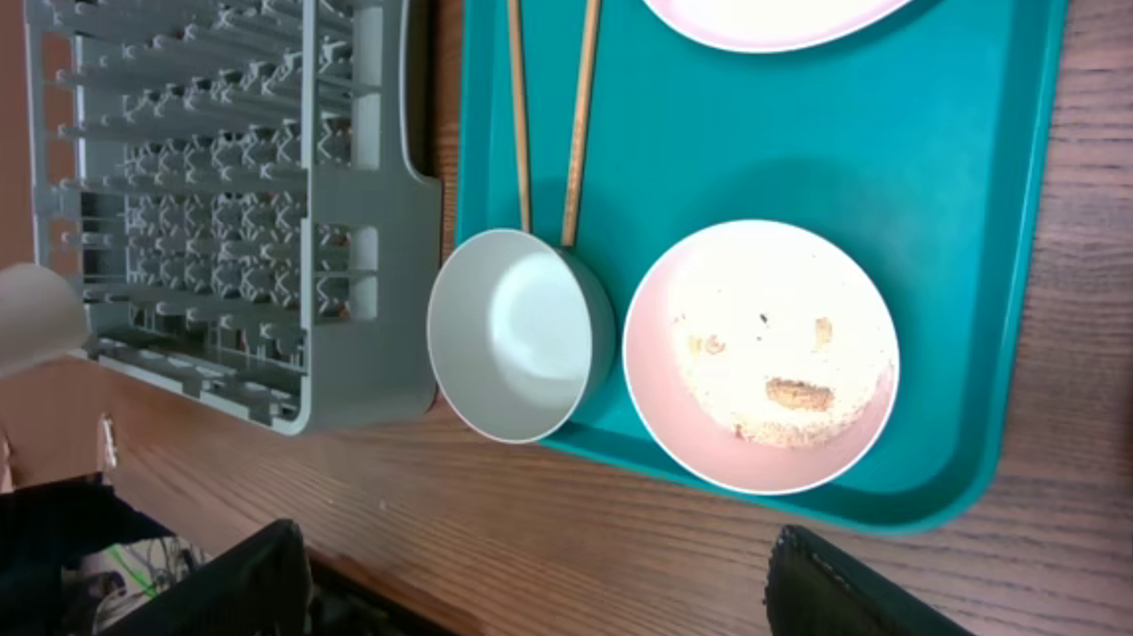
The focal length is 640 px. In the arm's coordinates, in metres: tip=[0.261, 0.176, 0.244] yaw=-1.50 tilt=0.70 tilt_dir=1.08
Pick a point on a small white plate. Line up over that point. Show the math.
Small white plate: pixel (745, 8)
Where the gripper would land: (844, 366)
Error right in the picture: about -0.051 m
Error up in the picture: about 0.169 m
Picture right, in the arm's axes = (cos(yaw), sin(yaw)) = (cos(-1.50), sin(-1.50)) = (0.071, -0.997)
Picture up, in the arm's axes = (-sin(yaw), cos(yaw)) = (0.997, 0.071)
Move = error right * picture right + error up * picture up = -0.051 * (0.071, -0.997) + 0.169 * (0.997, 0.071) = (0.165, 0.063) m
Goal = tip + move = (0.261, 0.176) + (0.165, 0.063) = (0.426, 0.239) m
Distance to move = sqrt(0.165^2 + 0.063^2) = 0.177 m
Lined up already (within 0.02 m)? 0.177 >= 0.02, so no
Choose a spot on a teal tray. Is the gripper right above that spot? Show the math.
Teal tray: pixel (864, 137)
Where the gripper would land: (844, 366)
Error right in the picture: about 0.002 m
Error up in the picture: about 0.103 m
Picture right, in the arm's axes = (cos(yaw), sin(yaw)) = (cos(-1.50), sin(-1.50)) = (0.071, -0.997)
Picture up, in the arm's axes = (-sin(yaw), cos(yaw)) = (0.997, 0.071)
Move = error right * picture right + error up * picture up = 0.002 * (0.071, -0.997) + 0.103 * (0.997, 0.071) = (0.103, 0.005) m
Goal = tip + move = (0.261, 0.176) + (0.103, 0.005) = (0.364, 0.181) m
Distance to move = sqrt(0.103^2 + 0.005^2) = 0.103 m
Lined up (within 0.02 m)? 0.103 >= 0.02, so no
